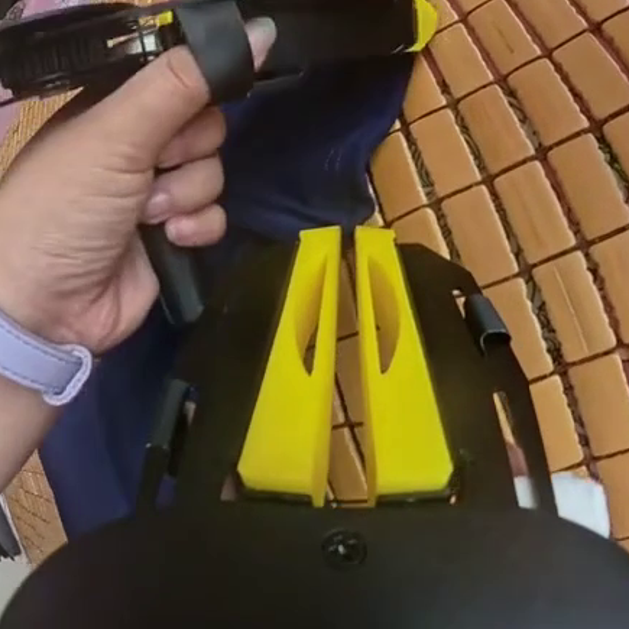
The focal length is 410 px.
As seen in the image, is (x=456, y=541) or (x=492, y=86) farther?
(x=492, y=86)

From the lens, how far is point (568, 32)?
113 millimetres

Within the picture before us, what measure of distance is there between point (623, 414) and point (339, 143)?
0.531 feet

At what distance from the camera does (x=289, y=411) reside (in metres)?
0.07

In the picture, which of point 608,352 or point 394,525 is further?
point 608,352

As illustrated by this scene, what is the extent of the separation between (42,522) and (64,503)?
0.20 m

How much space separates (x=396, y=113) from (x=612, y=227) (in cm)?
10.2

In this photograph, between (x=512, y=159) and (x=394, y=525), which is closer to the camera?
(x=394, y=525)

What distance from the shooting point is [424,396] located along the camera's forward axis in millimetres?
73

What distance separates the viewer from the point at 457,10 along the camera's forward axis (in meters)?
0.14

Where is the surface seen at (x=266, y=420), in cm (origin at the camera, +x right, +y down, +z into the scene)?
(-0.9, 1.9, 7.2)

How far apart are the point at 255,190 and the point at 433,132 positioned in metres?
0.09

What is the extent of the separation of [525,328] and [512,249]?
30 mm

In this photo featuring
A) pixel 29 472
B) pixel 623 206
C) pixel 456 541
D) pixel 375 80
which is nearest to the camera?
pixel 456 541

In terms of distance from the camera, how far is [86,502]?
365mm

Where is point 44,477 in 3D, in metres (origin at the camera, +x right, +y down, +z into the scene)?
(-0.364, 0.236, 0.473)

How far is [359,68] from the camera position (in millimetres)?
163

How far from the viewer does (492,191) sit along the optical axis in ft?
0.46

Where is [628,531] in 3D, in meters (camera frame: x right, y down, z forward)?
(0.116, 0.091, 0.118)

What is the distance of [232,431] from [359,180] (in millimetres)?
130

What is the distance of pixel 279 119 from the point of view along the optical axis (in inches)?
7.25

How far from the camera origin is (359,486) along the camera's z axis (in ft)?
0.60

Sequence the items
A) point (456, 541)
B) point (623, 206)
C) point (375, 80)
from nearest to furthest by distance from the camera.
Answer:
point (456, 541) < point (623, 206) < point (375, 80)
